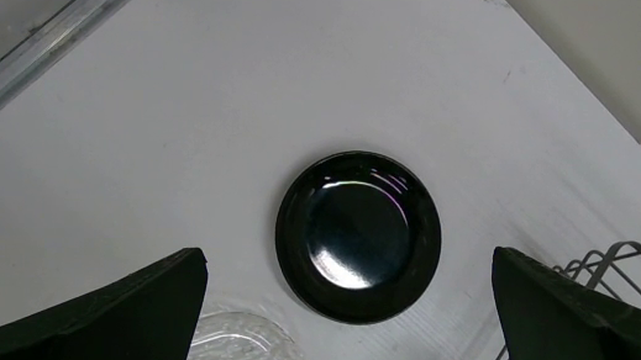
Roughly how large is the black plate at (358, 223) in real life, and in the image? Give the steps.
Actual size ≈ 14.8 cm
Edges: (358, 152), (358, 323)
Size in the image = 323 − 152 = 171 px
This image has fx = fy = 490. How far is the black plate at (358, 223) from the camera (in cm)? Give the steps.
Distance = focal length × actual size / size in the image = 490 × 14.8 / 171 = 42.4 cm
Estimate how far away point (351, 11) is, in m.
0.456
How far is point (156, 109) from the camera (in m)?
0.392
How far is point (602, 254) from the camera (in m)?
0.513
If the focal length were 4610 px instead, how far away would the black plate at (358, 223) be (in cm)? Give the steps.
Distance = focal length × actual size / size in the image = 4610 × 14.8 / 171 = 399.0 cm
